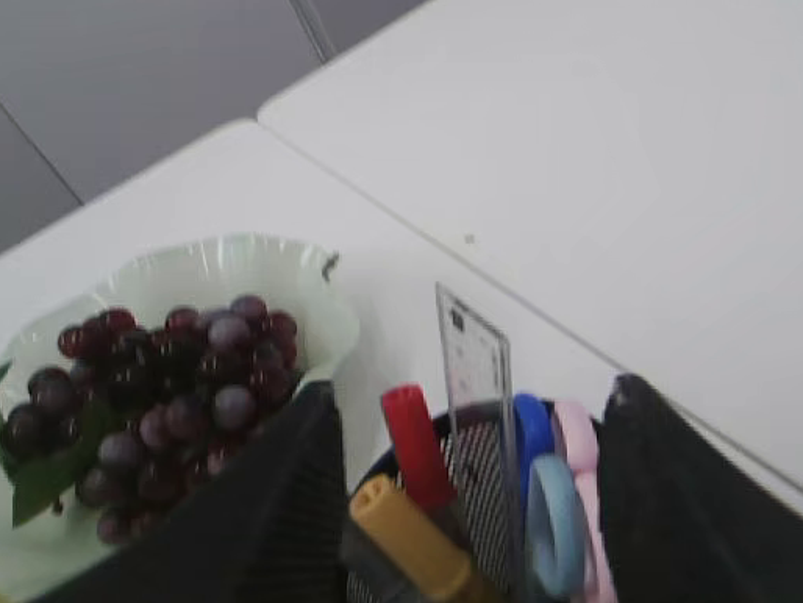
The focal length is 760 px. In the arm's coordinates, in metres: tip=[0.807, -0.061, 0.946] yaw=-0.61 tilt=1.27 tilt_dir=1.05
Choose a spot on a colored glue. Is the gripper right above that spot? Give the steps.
Colored glue: pixel (558, 527)
Going straight down, the gripper lands at: (549, 571)
Gap right in the image ≈ 0.003 m
Gap up in the image ≈ 0.006 m
Image right, in the arm's axes = (cos(yaw), sin(yaw)) = (cos(-0.61), sin(-0.61)) = (0.820, -0.573)
Image up, in the arm's axes = (-sin(yaw), cos(yaw)) = (0.573, 0.820)
Move = gap right × image right + gap up × image up = 0.003 × (0.820, -0.573) + 0.006 × (0.573, 0.820) = (0.006, 0.003) m
Goal = tip + move = (0.807, -0.061) + (0.006, 0.003) = (0.813, -0.058) m
Distance to move = √(0.006² + 0.003²) = 0.007 m
Lined up (within 0.02 m)? 0.007 < 0.02, so yes
